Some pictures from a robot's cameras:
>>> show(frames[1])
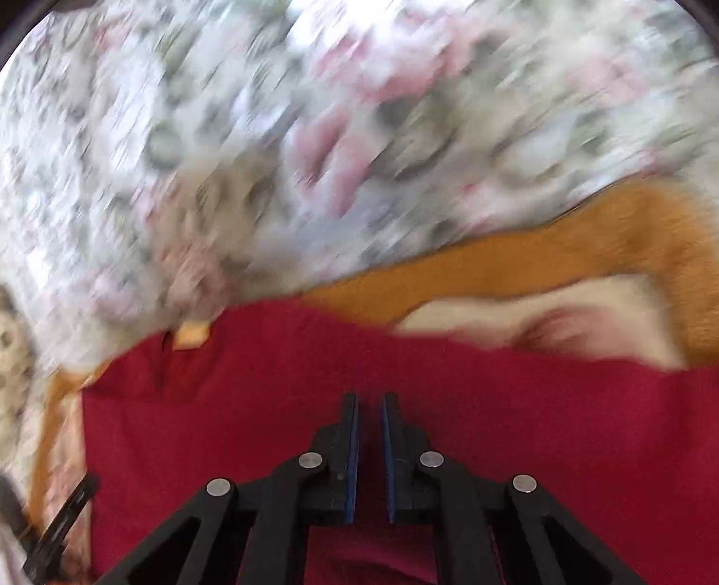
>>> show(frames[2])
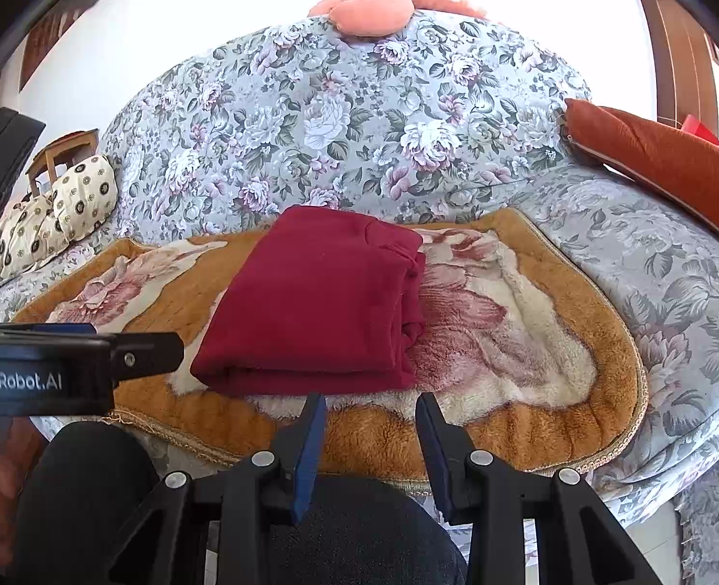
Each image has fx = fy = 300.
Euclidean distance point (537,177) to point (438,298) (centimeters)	40.9
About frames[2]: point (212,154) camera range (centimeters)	61.2
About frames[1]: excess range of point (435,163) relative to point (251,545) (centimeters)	12.0
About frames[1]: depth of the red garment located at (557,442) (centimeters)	8.0
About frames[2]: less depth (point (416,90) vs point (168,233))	point (416,90)
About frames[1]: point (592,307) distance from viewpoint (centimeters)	12.0
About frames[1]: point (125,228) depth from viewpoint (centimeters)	20.6
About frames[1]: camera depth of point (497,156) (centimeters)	15.3
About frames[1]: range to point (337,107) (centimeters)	15.4
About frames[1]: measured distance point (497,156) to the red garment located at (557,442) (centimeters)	15.4
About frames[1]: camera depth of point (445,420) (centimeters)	10.7
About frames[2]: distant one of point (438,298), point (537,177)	point (537,177)
